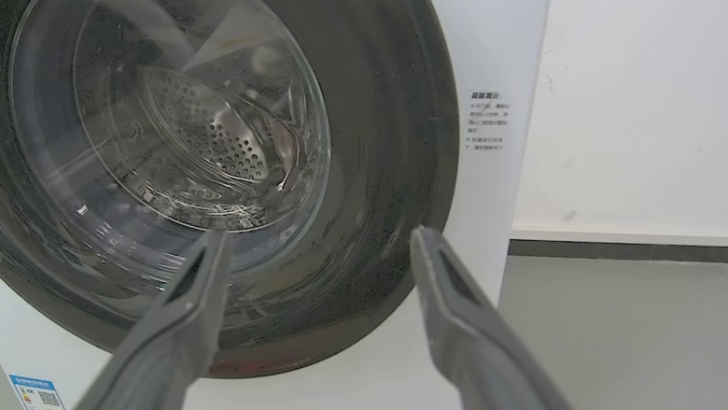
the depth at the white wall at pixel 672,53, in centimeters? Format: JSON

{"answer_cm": 87.8}

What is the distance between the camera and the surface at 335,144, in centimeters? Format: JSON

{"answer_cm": 37.4}

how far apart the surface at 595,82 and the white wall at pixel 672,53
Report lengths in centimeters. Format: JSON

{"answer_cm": 13.1}

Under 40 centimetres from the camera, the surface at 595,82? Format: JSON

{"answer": false}

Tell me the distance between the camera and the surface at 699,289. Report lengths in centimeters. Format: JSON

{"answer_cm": 98.7}

